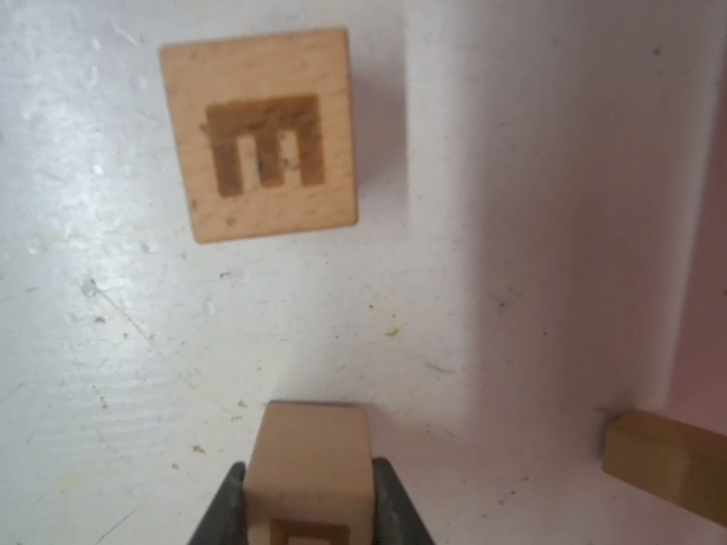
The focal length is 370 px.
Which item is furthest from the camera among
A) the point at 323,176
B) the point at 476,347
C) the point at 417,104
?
the point at 476,347

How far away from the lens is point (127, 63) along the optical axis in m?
0.076

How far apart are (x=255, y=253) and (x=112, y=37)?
55 mm

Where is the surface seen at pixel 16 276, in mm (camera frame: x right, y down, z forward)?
(-89, 1, 83)

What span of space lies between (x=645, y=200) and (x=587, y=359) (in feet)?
0.149

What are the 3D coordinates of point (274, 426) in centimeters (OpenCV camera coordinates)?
(-2.4, 3.9, 9.6)

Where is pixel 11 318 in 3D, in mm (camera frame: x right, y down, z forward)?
(-94, 11, 85)

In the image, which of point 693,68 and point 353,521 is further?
point 693,68

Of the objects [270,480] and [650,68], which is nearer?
[270,480]

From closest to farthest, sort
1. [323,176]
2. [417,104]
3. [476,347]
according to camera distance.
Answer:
[323,176]
[417,104]
[476,347]

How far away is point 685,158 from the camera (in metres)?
0.109

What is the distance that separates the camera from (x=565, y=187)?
0.344ft

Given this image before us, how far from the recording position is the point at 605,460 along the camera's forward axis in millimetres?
131

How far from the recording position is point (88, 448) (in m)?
0.100

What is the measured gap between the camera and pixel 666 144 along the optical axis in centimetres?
10.7

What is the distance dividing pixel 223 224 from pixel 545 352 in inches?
4.03

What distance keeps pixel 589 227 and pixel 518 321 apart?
0.030 m

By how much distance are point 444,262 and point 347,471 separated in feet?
0.183

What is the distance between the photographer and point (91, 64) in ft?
0.244

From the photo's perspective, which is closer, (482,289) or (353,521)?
(353,521)

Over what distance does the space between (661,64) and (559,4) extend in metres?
0.031

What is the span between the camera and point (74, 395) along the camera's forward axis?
0.311 ft

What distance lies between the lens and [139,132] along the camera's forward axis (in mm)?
80
